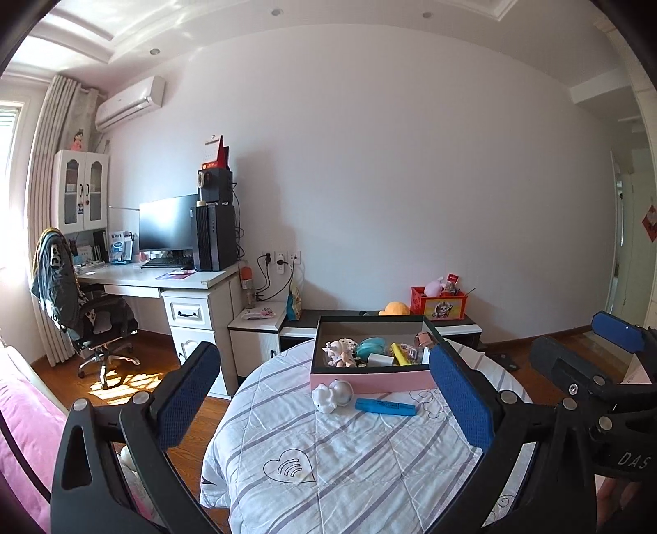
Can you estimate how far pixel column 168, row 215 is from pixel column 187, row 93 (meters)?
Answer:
My estimate is 1.038 m.
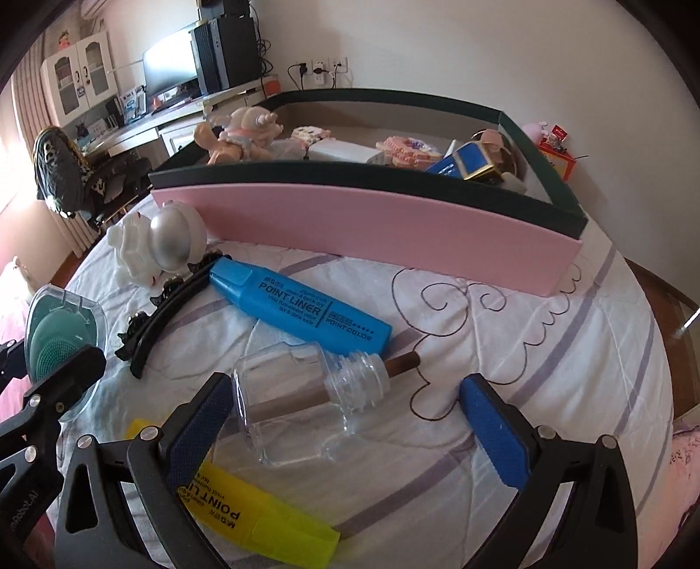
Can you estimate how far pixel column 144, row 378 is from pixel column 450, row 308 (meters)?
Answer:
My estimate is 0.168 m.
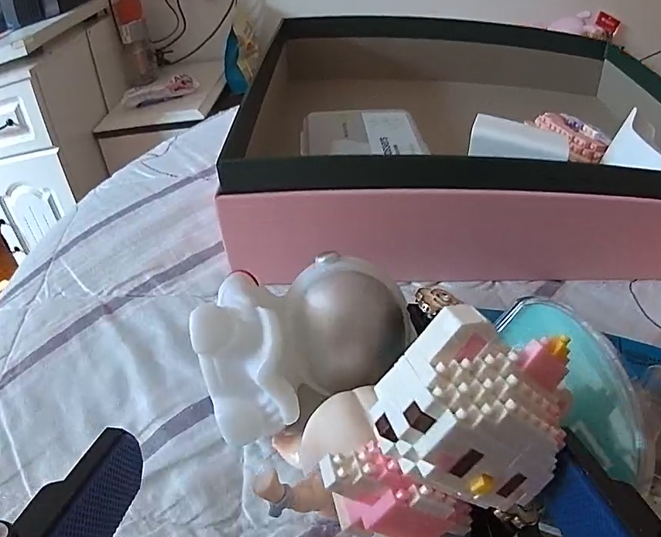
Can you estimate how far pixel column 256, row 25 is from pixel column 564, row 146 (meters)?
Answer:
My estimate is 1.240 m.
